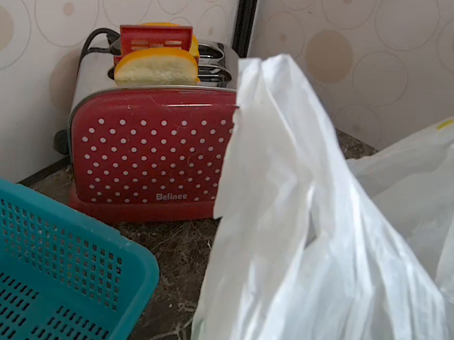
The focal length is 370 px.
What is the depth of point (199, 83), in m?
0.440
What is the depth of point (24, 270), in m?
0.452
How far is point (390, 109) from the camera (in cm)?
73.9
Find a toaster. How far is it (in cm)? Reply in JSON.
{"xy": [143, 139], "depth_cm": 43.9}
